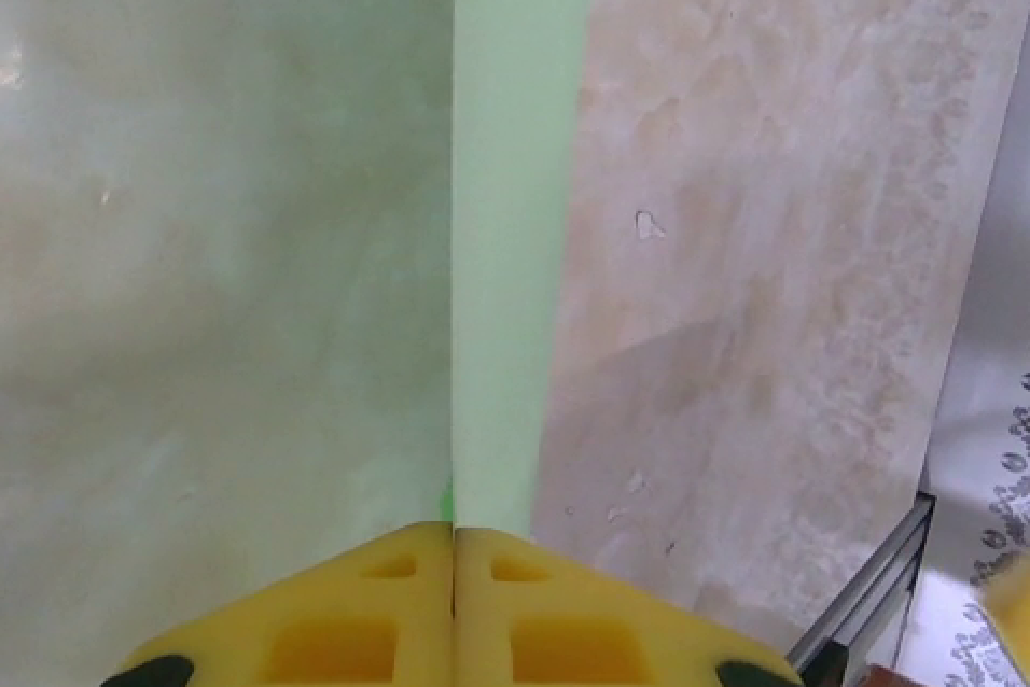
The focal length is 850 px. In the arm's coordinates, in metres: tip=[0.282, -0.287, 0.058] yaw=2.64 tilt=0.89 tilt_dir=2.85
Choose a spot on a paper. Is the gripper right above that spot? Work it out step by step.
Paper: pixel (513, 171)
Going straight down, the gripper lands at: (218, 444)
Offset right in the picture ≈ 0.066 m
Offset up in the picture ≈ 0.031 m
Picture right, in the arm's axes = (cos(yaw), sin(yaw)) = (cos(2.64), sin(2.64)) = (-0.877, 0.481)
Picture up, in the arm's axes = (-sin(yaw), cos(yaw)) = (-0.481, -0.877)
Move = offset right * picture right + offset up * picture up = 0.066 * (-0.877, 0.481) + 0.031 * (-0.481, -0.877) = (-0.073, 0.005) m
Goal = tip + move = (0.282, -0.287) + (-0.073, 0.005) = (0.209, -0.282) m
Length of the move = sqrt((-0.073)^2 + 0.005^2) = 0.073 m
Lined up (within 0.02 m)? 0.073 >= 0.02, so no
